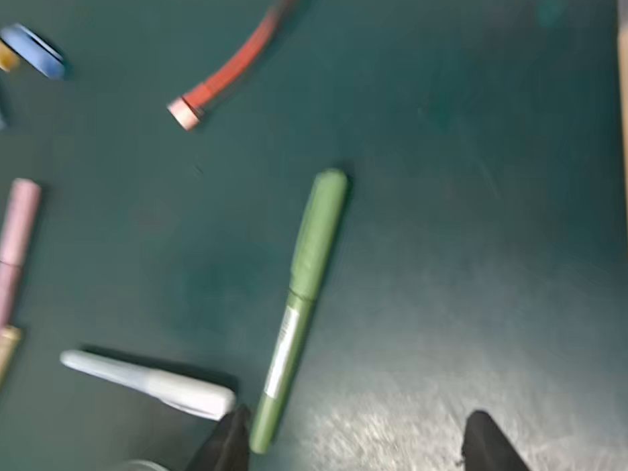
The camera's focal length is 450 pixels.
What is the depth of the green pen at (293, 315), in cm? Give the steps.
Actual size ≈ 14.1 cm
Edges: (254, 452), (335, 169)
Apparent size = √((335 − 254)² + (452 − 169)²) = 294 px
Distance = focal length × actual size ÷ apparent size = 450 × 14.1 ÷ 294 = 21.6 cm
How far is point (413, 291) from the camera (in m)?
0.204
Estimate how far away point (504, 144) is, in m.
0.190
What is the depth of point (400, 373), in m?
0.204
